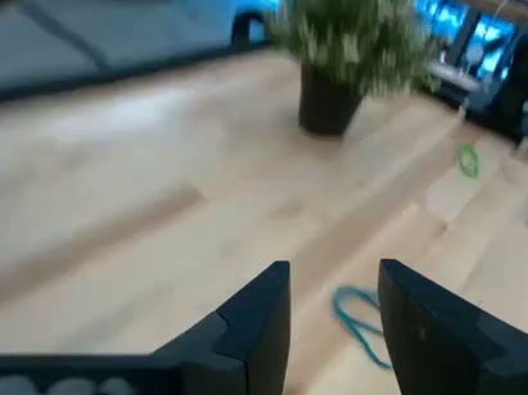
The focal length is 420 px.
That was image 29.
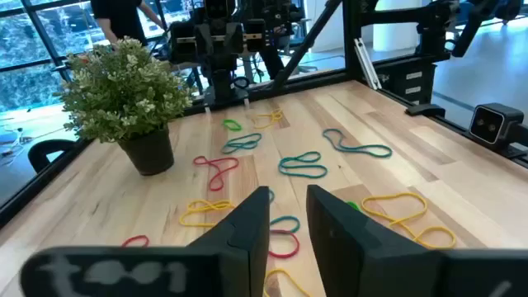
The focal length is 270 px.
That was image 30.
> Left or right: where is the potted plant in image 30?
left
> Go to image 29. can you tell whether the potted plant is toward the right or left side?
right
